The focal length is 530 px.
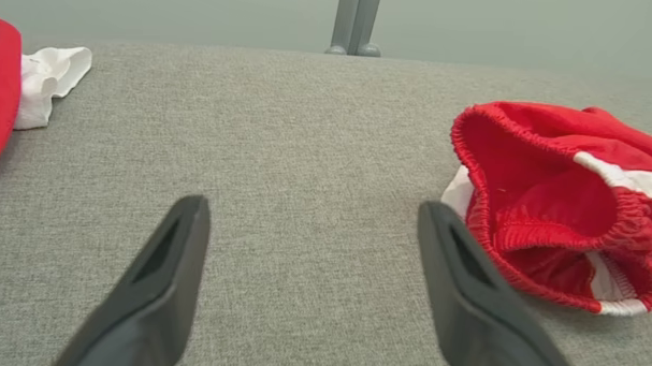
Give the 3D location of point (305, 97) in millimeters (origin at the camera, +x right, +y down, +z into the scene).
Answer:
(-15, -63, 384)

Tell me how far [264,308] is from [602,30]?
90.3cm

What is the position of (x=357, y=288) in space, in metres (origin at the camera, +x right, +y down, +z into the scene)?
(0.014, 0.050, 0.247)

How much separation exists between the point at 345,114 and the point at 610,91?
0.310 meters

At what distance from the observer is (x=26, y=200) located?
0.812 feet

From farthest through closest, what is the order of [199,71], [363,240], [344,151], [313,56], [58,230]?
[313,56] > [199,71] > [344,151] > [363,240] > [58,230]

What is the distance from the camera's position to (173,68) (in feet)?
1.280

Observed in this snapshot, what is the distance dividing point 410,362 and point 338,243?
6.9cm

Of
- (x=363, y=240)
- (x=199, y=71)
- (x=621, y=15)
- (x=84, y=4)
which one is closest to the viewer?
(x=363, y=240)

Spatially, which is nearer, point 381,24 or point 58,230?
point 58,230

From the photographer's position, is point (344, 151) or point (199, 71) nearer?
point (344, 151)

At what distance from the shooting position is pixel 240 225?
26.3 cm

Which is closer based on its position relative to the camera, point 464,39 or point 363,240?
point 363,240

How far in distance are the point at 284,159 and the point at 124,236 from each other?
108 mm

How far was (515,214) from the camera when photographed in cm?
25.2

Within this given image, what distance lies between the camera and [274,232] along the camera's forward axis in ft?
0.865

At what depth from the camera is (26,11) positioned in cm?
66.3

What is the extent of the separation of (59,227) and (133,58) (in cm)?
19.5

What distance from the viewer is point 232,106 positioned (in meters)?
0.351

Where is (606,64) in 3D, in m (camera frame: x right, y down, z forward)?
(0.502, -0.212, 0.961)

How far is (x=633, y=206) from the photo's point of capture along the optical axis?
21.6cm

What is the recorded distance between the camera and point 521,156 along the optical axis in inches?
9.78

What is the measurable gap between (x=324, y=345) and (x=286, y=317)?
0.021 meters
